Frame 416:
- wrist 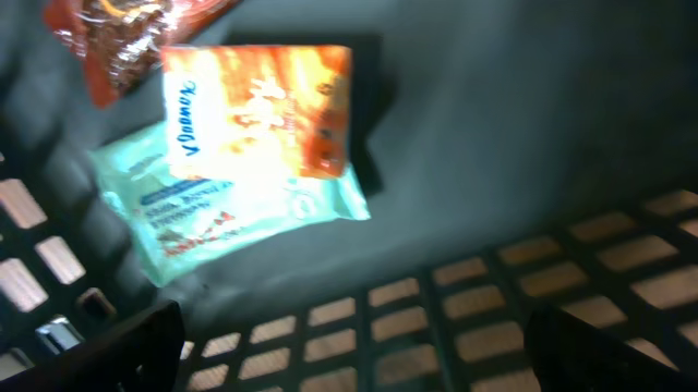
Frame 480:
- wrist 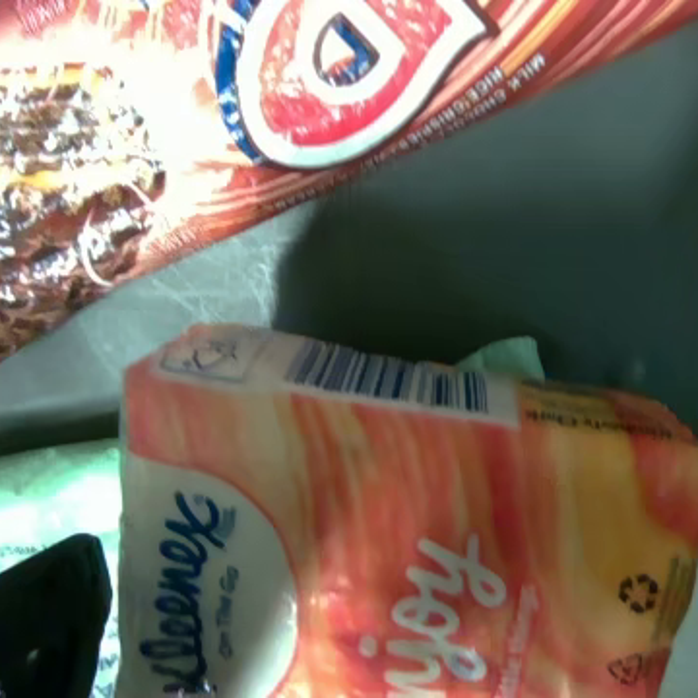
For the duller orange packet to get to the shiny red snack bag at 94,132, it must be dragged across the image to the left.
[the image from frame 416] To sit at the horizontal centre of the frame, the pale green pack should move right.
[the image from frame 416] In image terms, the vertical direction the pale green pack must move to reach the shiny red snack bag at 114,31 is up.
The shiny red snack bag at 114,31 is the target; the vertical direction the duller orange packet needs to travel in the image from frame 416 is up.
